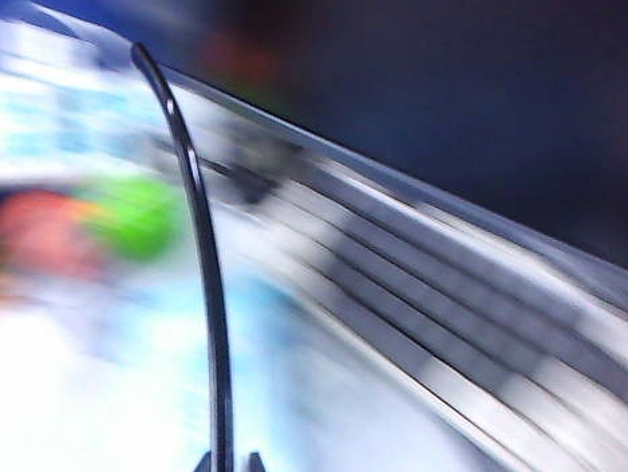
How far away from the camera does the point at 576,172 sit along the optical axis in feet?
0.668

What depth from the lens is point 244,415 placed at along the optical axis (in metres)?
0.398

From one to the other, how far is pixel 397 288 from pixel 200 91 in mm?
188

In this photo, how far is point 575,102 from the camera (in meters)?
0.181

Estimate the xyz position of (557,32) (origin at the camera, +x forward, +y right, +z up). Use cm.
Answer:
(16.6, 6.5, 5.4)

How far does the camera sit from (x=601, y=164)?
193 millimetres

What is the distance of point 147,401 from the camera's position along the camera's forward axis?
420mm

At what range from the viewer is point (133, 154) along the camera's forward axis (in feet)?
1.862

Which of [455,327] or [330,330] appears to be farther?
[330,330]

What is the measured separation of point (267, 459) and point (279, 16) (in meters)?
0.262

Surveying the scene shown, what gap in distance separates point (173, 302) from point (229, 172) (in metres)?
0.148

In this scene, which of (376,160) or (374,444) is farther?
(374,444)

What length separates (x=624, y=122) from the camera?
0.174m

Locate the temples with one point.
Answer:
(213, 288)

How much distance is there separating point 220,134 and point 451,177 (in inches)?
12.31

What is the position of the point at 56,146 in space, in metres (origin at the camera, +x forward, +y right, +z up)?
(0.549, -0.236, 0.082)

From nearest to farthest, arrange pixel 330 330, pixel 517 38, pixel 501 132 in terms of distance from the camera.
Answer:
1. pixel 517 38
2. pixel 501 132
3. pixel 330 330

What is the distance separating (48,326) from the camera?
21.85 inches
